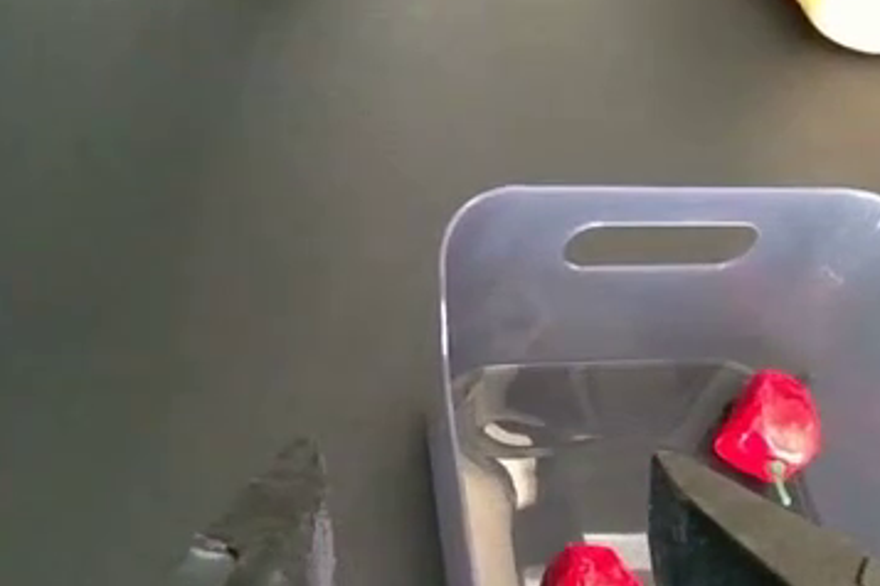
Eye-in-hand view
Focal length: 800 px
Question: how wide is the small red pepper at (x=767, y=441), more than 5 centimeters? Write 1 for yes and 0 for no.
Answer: 0

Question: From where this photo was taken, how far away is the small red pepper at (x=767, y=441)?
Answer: I'd say 246 millimeters.

